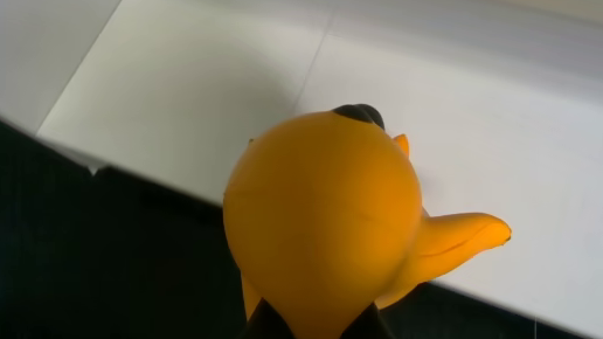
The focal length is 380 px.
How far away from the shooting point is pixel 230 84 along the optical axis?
249mm

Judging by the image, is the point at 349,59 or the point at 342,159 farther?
the point at 349,59

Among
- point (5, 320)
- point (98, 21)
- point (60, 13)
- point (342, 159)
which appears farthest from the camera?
point (5, 320)

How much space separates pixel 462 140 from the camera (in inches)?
8.87

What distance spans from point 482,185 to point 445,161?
0.92 inches

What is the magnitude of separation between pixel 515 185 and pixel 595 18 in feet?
0.42

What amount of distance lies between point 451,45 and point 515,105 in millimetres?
56

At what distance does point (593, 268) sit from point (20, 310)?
15.64 inches

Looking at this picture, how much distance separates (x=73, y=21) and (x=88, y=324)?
8.88 inches

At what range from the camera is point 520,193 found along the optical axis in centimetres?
21.2

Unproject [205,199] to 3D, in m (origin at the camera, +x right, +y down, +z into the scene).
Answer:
(-0.057, 0.018, 0.225)

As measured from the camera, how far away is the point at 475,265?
0.659 ft

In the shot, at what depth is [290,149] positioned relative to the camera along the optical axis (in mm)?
82

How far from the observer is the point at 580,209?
20.7 centimetres

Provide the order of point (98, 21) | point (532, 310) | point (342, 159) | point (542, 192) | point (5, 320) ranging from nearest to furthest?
point (342, 159) → point (532, 310) → point (542, 192) → point (98, 21) → point (5, 320)

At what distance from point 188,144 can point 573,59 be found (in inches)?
9.77

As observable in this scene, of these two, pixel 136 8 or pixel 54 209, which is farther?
pixel 54 209

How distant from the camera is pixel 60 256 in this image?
0.31 m

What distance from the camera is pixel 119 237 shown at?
0.32 metres

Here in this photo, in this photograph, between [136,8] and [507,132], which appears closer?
[507,132]

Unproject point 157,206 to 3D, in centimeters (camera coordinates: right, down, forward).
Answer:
(-12.4, 3.2, 32.5)

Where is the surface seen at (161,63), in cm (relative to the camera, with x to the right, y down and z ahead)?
(-9.6, -7.3, 25.9)

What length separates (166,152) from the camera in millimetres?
235
